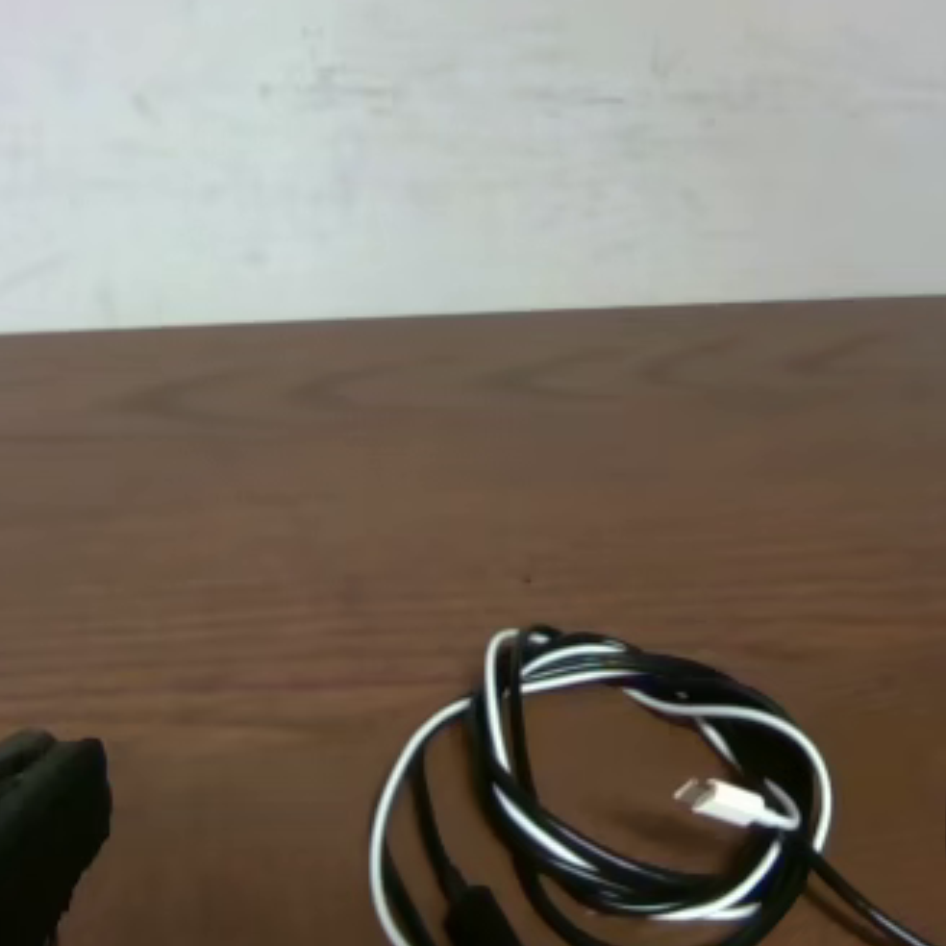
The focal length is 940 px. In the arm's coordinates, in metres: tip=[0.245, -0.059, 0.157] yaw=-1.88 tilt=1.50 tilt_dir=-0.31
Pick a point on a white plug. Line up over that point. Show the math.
White plug: at (719, 797)
Going straight down, the gripper lands: below the image
Error right in the image ≈ 0.071 m
Error up in the image ≈ 0.134 m
Image right, in the arm's axes = (cos(yaw), sin(yaw)) = (cos(-1.88), sin(-1.88)) = (-0.304, -0.953)
Image up, in the arm's axes = (-sin(yaw), cos(yaw)) = (0.953, -0.304)
Move = error right × image right + error up × image up = 0.071 × (-0.304, -0.953) + 0.134 × (0.953, -0.304) = (0.106, -0.108) m
Goal = tip + move = (0.245, -0.059) + (0.106, -0.108) = (0.351, -0.167) m
Distance to move = √(0.106² + (-0.108)²) = 0.151 m
Lined up to begin with (within 0.02 m)? 0.151 ≥ 0.02, so no
